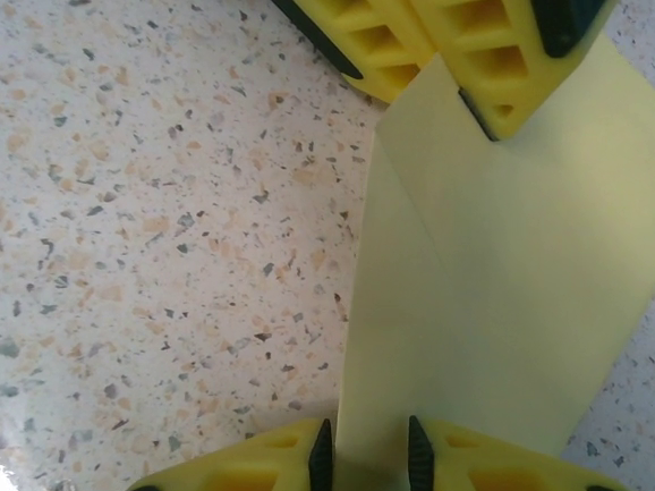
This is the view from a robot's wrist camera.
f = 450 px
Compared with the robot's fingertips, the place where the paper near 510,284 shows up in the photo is higher.
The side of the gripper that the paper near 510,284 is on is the right.
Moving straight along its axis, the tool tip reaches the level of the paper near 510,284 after 0.03m.
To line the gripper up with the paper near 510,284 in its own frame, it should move 0.04m to the right and 0.02m up.
